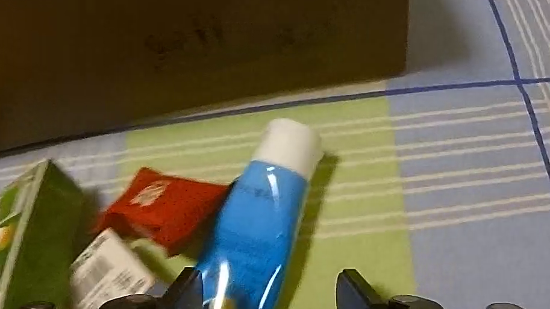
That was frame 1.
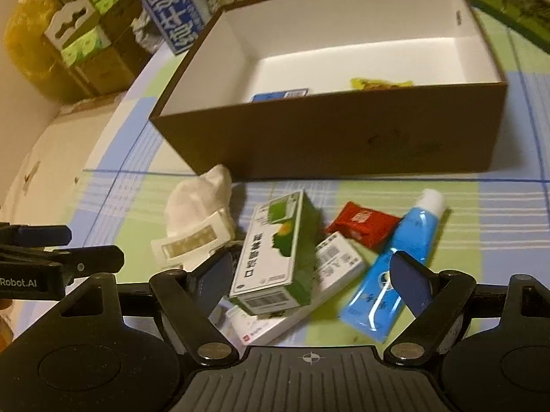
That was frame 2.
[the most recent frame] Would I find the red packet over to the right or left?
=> right
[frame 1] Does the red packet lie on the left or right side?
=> left
